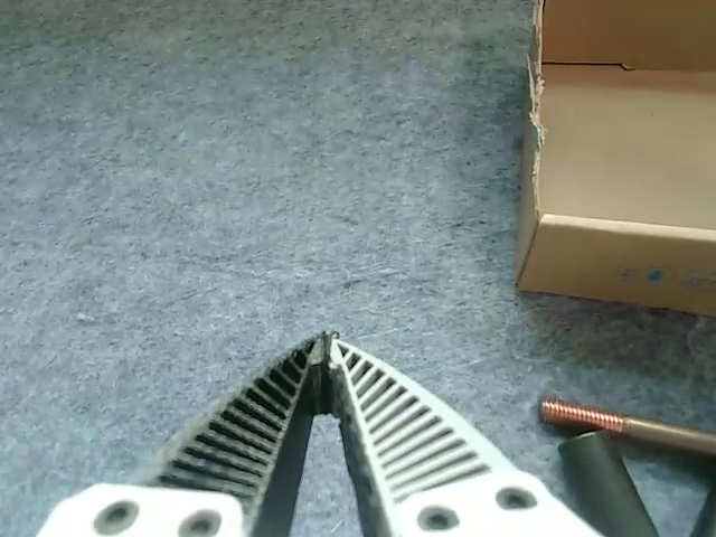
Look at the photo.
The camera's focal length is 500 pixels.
How much is the distance from point (251, 319) to point (341, 149)? In inches, please. Leave out the unit.

4.2

Need depth of point (387, 511) from the camera. In inches, please. Leave out the unit.

3.0

Distance between point (387, 511) and point (638, 316) please
In inches, please. Leave out the unit.

6.6

Give an estimate of the distance between point (77, 158) and point (417, 371). In inches, please. Leave out the unit.

9.3

Find the distance between point (417, 371) and the camera. In inches, please. Leave out the unit.

8.0

